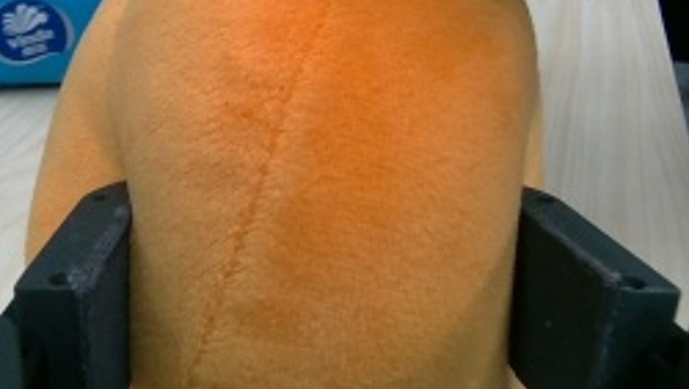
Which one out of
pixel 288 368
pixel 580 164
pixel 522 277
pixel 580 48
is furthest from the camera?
pixel 580 48

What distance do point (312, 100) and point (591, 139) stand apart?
0.718 feet

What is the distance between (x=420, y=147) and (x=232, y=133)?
2.3cm

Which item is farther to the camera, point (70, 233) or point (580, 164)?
point (580, 164)

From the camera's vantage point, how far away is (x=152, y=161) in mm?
77

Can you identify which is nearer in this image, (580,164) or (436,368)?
(436,368)

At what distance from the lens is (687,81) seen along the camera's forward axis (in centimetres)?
147.1

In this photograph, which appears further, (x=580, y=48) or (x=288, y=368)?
(x=580, y=48)

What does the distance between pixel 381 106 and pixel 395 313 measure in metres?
0.025

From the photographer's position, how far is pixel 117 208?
0.268ft

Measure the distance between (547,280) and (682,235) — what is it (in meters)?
0.167

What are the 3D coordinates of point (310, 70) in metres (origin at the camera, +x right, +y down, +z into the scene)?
(-0.004, -0.015, 0.074)

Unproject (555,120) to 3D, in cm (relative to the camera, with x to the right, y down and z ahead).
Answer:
(9.0, -3.3, 27.4)

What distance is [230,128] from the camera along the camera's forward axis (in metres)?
0.073

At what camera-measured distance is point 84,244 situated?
0.072 m

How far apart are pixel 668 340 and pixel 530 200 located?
0.089 ft

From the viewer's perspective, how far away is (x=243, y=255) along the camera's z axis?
0.235ft

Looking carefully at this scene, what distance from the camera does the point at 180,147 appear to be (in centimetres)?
7.4

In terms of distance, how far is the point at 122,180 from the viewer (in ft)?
0.296

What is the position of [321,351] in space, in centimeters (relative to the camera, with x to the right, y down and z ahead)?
(-0.3, 1.9, 7.1)

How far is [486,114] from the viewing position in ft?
0.268

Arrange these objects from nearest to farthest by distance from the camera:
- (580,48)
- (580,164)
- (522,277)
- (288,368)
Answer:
(288,368) → (522,277) → (580,164) → (580,48)

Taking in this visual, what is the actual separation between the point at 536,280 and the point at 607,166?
18.2cm
